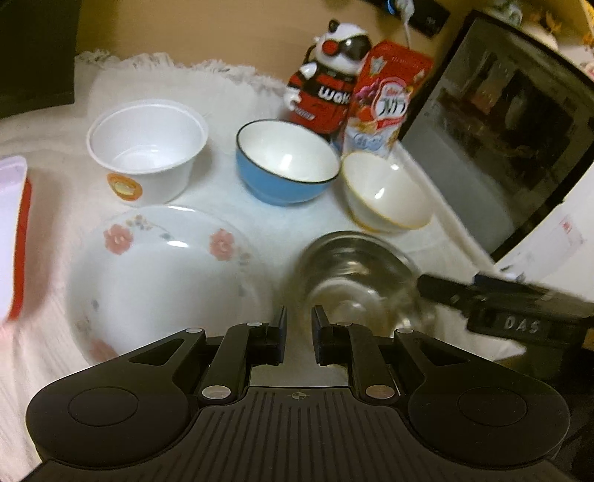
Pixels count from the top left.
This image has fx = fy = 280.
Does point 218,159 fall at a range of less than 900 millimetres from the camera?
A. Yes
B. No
A. Yes
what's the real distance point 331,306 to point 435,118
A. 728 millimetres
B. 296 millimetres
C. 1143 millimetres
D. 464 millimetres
D. 464 millimetres
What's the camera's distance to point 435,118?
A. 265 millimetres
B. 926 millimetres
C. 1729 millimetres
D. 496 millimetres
D. 496 millimetres
